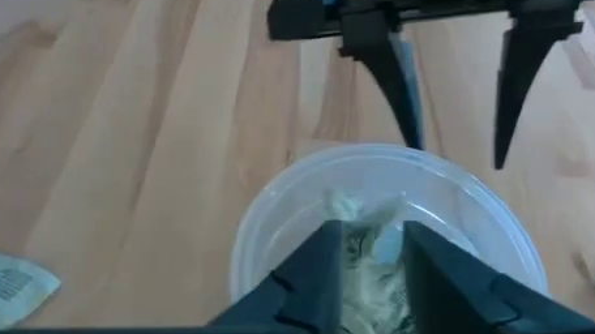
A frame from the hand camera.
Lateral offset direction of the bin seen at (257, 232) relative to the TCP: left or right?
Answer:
left
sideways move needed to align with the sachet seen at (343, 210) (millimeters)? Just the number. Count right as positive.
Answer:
-9
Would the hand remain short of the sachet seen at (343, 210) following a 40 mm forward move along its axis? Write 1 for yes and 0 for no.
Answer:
1
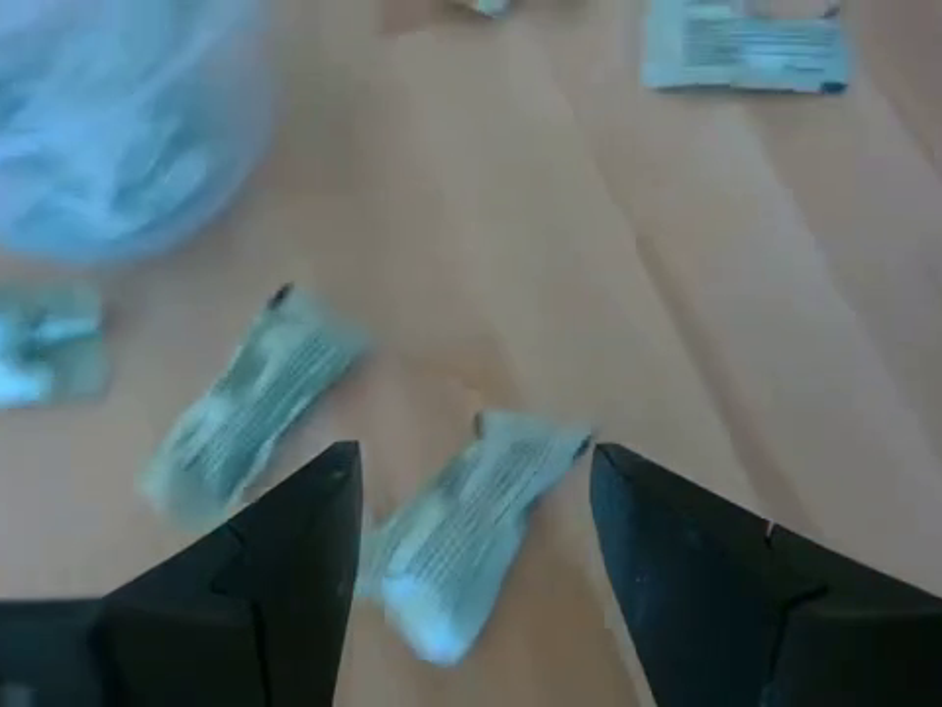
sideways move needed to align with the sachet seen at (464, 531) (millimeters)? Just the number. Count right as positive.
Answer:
-1
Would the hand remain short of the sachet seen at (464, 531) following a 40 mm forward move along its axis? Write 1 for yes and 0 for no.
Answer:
0
